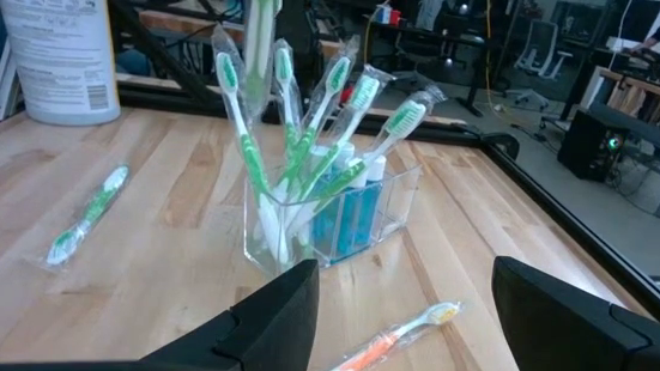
The distance between the lens and the green toothbrush seen at 65,244 is 317 mm.
I need to move sideways to line up with the holder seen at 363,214, and the move is 23 mm left.
The lateral shift required before the jaws line up with the green toothbrush seen at 65,244 is 265 mm left.
The forward distance from the fingertips along the gripper's axis to the holder is 241 mm.
